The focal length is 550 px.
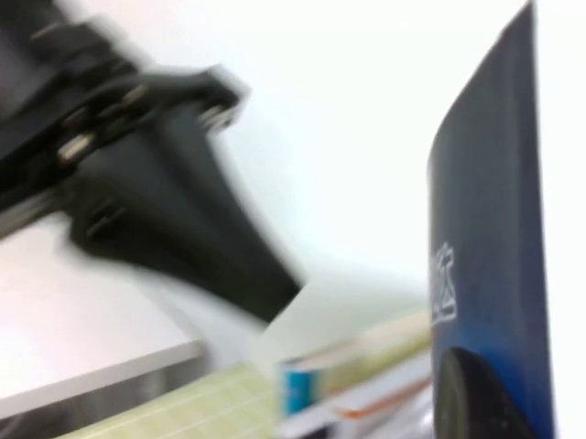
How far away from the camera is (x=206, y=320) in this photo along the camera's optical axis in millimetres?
1016

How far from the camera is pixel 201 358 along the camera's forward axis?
1028 mm

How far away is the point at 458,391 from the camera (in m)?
0.092

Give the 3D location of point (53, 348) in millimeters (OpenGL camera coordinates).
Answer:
(-393, -209, -945)

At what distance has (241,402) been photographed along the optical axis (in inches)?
33.70

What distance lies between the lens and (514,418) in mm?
81

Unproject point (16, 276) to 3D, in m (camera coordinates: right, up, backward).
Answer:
(-0.567, -0.107, -1.175)

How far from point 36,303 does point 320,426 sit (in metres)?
0.854

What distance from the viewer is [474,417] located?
0.268ft

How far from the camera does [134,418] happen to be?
0.802 meters

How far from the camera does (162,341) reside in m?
0.993

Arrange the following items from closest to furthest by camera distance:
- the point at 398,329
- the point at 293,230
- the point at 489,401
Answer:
the point at 489,401
the point at 398,329
the point at 293,230

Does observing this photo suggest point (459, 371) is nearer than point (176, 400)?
Yes

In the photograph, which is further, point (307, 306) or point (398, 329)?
point (307, 306)

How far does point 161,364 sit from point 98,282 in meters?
0.297

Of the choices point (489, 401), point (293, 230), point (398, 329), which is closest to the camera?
point (489, 401)

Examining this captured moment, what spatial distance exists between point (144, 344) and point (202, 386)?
0.525 ft

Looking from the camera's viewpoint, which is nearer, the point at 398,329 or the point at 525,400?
the point at 525,400

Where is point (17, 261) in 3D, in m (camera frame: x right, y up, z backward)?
(-0.594, -0.079, -1.239)

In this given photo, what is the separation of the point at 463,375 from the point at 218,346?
0.938m

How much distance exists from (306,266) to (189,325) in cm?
39.2

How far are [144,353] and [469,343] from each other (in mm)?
900

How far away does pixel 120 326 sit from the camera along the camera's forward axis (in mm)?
1025
